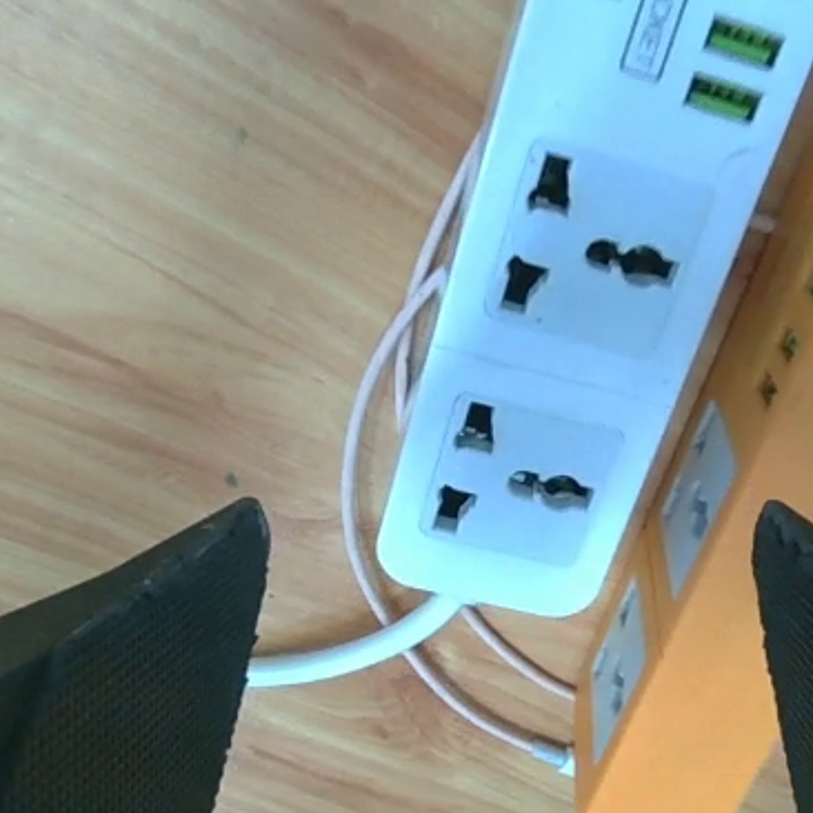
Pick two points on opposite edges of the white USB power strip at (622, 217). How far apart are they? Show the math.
Physical size ≈ 4.8 cm
Edges: (480, 164), (732, 259)
Apparent size = √((732 − 480)² + (259 − 164)²) = 269 px
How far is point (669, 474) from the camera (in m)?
0.221
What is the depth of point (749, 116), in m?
0.163
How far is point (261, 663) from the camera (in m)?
0.246
